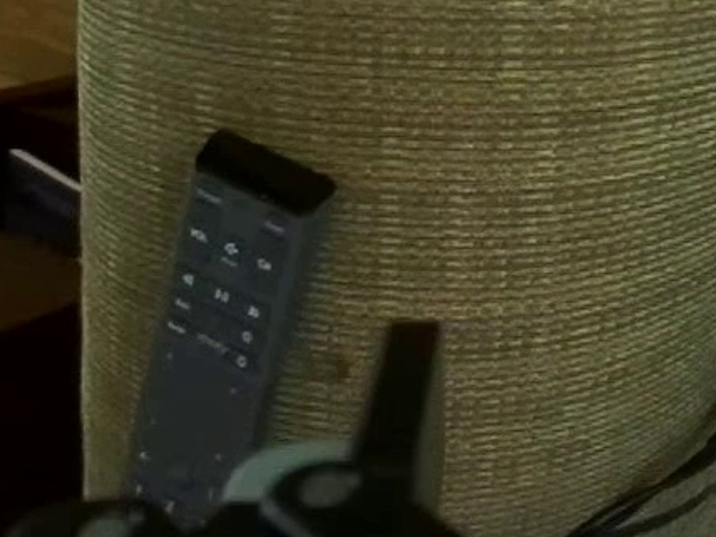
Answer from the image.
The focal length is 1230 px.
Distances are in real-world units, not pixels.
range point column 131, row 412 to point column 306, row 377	87mm.
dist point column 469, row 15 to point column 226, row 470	170mm.
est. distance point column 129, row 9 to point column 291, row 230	96mm.
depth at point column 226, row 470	417mm.
